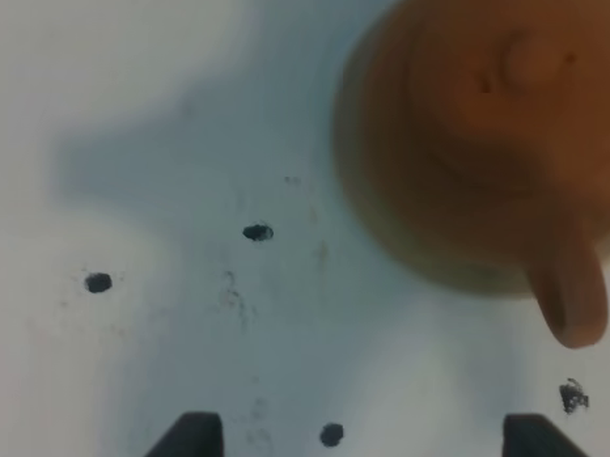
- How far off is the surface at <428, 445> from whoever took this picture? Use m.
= 0.253
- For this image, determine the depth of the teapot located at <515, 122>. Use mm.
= 194
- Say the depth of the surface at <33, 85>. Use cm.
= 28.3
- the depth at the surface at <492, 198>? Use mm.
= 204
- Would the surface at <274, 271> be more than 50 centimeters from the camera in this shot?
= Nope
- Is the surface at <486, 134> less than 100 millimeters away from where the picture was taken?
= Nope
